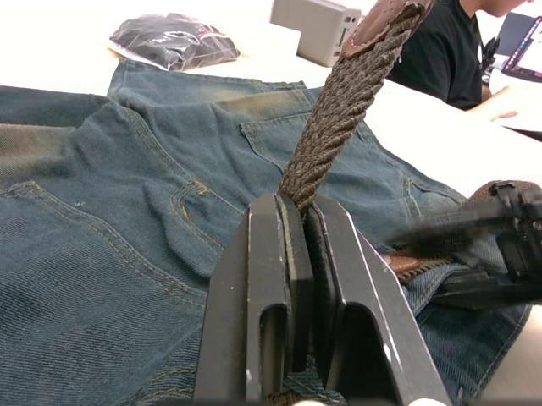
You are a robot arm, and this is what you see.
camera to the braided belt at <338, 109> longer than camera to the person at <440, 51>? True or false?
False
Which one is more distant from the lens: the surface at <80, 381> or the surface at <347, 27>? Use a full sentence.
Between the surface at <80, 381> and the surface at <347, 27>, the one lying at greater depth is the surface at <347, 27>.
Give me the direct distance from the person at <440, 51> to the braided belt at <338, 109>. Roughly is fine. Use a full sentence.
The actual distance between the person at <440, 51> and the braided belt at <338, 109> is close to 1001 mm.
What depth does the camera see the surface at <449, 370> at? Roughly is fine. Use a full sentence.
The camera sees the surface at <449, 370> at a depth of 168 mm.
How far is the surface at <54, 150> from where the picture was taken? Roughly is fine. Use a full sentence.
Along the camera's viewing axis, the surface at <54, 150> is 252 mm out.
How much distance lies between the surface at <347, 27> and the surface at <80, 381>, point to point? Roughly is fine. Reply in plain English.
Straight-line distance, the surface at <347, 27> to the surface at <80, 381>: 748 mm.
